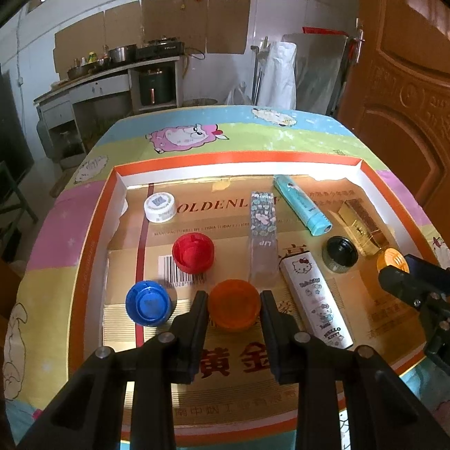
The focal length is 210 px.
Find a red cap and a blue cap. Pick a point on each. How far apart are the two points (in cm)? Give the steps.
Red cap: at (192, 251), depth ≈ 15.1 cm
Blue cap: at (148, 302), depth ≈ 13.1 cm
Gap across the image ≈ 4.4 cm
Depth gap = 15.1 − 13.1 = 2.0 cm
Distance = √(gap across the image² + depth gap²) = √(4.4² + 2.0²) = 4.8 cm
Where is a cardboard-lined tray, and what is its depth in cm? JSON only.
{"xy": [237, 164], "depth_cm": 21.3}
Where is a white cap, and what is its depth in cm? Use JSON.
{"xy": [160, 206], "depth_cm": 17.6}
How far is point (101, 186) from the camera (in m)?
0.218
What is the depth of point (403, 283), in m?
0.104
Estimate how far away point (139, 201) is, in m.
0.197
